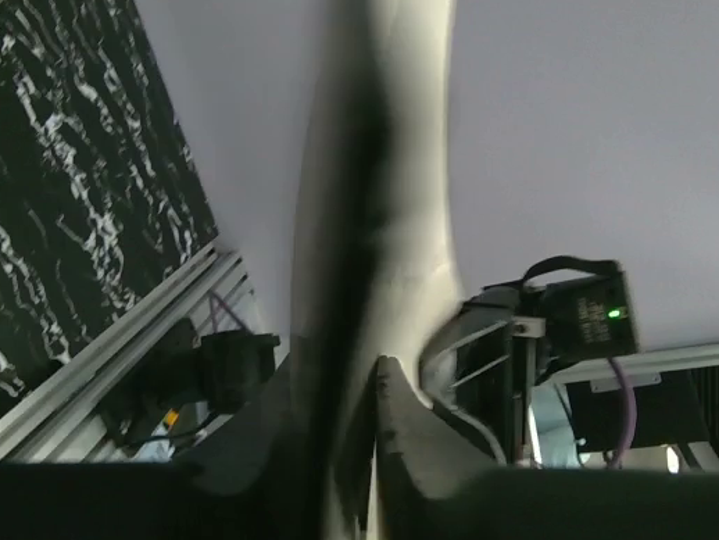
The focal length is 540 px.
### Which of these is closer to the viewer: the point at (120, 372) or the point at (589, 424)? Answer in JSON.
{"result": "point at (120, 372)"}

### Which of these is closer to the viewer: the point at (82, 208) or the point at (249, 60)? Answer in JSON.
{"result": "point at (82, 208)"}

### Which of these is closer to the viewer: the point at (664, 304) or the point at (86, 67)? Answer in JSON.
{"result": "point at (86, 67)"}

